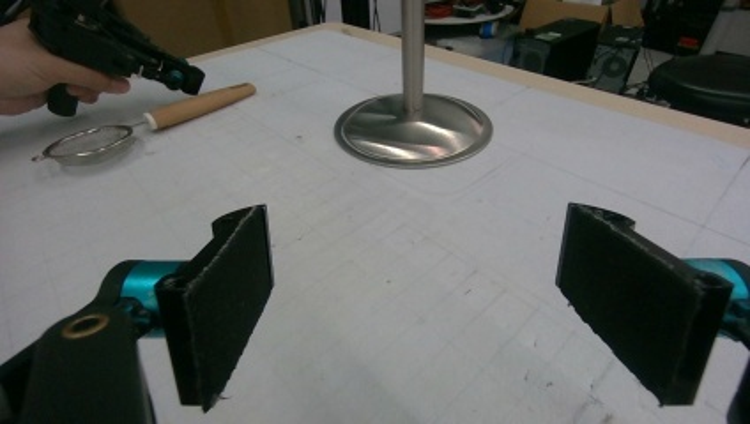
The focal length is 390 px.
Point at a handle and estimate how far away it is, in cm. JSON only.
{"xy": [191, 108], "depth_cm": 39.6}
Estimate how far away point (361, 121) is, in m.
0.36
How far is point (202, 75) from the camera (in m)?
0.41
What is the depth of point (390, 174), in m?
0.30
